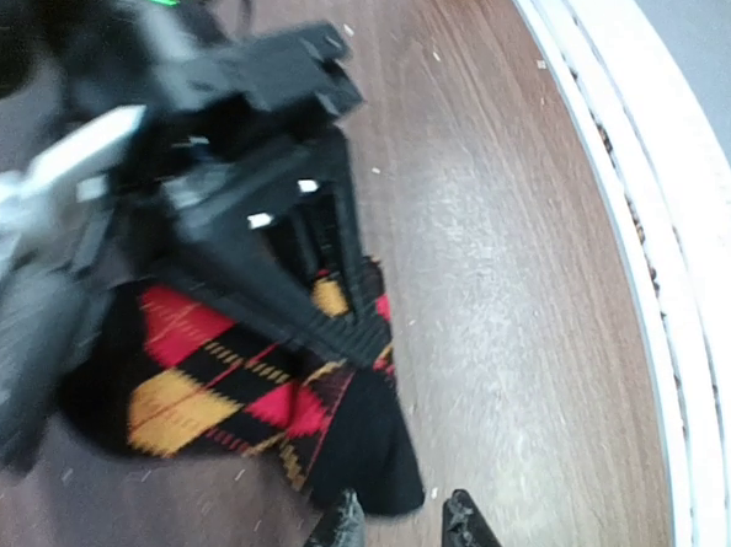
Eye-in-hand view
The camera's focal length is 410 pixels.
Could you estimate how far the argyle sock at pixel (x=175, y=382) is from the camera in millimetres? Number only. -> 145
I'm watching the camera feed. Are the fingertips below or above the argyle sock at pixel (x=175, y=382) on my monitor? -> below
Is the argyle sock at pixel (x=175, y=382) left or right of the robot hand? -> left
